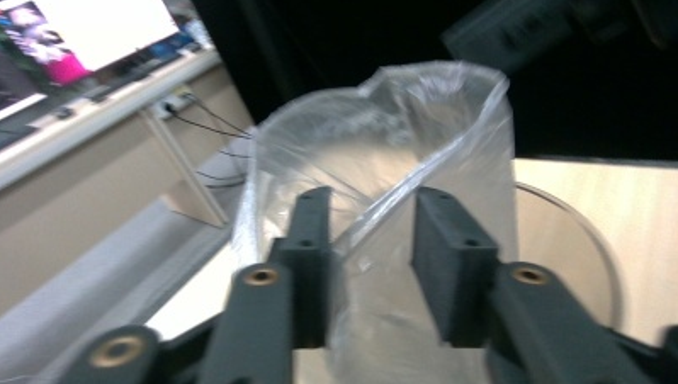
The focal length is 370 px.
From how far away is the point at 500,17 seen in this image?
0.150 meters

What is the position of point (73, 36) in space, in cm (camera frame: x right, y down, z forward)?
(-114.1, -67.0, 159.7)

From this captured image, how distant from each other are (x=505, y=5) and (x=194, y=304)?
0.474m

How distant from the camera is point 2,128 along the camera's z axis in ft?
5.072

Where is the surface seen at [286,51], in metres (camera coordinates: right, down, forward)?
(-0.212, -0.565, 1.490)

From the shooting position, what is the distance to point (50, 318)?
1.778m

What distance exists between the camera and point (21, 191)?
128.2 cm

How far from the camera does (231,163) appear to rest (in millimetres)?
2386

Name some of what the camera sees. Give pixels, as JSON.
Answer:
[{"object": "bag", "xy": [384, 160]}]

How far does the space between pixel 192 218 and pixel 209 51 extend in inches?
36.45

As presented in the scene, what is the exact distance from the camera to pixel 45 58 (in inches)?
61.57

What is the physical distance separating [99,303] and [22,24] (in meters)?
1.232

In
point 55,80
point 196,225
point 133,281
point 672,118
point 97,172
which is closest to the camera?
point 672,118

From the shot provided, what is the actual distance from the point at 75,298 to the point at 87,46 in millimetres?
1211

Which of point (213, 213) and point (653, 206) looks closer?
point (653, 206)

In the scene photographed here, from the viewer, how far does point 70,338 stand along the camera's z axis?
1610 millimetres

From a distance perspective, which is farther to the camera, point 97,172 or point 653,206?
point 97,172

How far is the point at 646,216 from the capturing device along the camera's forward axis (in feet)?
1.155
